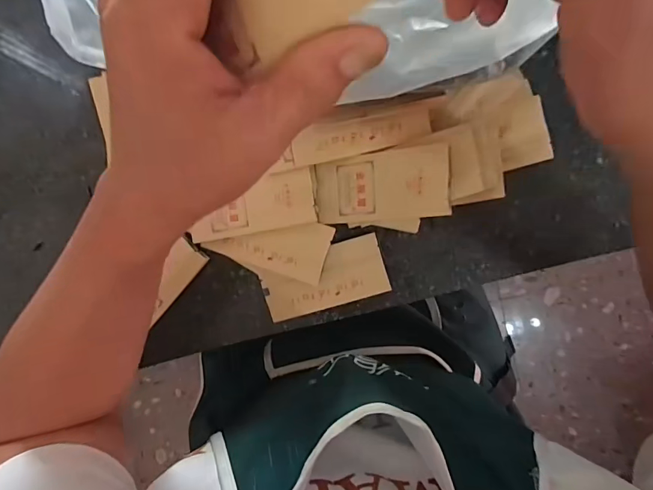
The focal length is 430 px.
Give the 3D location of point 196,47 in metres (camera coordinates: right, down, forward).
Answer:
(-0.041, -0.063, 0.141)

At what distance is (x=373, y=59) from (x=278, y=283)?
25.8cm

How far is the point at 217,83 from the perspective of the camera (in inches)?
5.86

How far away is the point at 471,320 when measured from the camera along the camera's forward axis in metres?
0.46

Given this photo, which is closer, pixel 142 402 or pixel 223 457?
pixel 223 457

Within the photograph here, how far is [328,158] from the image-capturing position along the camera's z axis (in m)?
0.35

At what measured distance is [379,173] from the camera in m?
0.34

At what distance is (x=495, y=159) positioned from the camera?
1.074ft

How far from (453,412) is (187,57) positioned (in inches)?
10.79

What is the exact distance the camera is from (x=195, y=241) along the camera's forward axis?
0.37 metres

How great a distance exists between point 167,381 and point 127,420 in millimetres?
146

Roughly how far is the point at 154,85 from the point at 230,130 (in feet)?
0.09

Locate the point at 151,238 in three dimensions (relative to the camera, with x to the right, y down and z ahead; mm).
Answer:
(-78, -2, 190)

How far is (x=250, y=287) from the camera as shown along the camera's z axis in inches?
15.03

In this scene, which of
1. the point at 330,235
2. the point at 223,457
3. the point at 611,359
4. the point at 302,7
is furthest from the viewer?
the point at 611,359

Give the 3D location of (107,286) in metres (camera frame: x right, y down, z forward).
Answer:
(-0.106, 0.020, 0.204)

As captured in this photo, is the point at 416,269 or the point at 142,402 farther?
the point at 142,402

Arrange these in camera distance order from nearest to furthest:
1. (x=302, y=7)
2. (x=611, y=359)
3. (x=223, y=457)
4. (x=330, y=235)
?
1. (x=302, y=7)
2. (x=223, y=457)
3. (x=330, y=235)
4. (x=611, y=359)

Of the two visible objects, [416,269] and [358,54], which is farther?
[416,269]

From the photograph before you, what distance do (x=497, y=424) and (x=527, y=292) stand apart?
918mm

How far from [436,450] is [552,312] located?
1054mm

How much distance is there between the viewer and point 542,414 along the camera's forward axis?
1111 mm

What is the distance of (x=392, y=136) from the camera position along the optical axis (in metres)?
0.34
